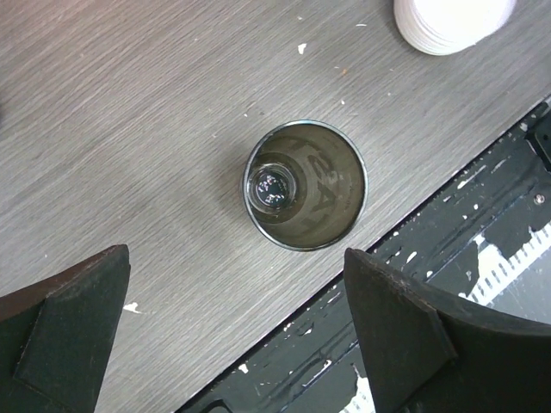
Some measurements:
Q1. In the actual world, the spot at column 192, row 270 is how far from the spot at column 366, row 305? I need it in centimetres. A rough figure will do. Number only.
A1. 23

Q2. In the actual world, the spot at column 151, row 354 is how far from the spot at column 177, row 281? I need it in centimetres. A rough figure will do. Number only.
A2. 7

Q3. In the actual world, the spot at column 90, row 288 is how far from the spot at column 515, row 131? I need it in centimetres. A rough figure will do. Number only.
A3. 45

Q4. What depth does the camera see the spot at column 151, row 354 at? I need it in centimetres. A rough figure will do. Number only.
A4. 32

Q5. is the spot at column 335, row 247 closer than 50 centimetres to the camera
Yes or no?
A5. yes

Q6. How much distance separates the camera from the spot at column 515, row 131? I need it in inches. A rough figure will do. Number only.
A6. 16

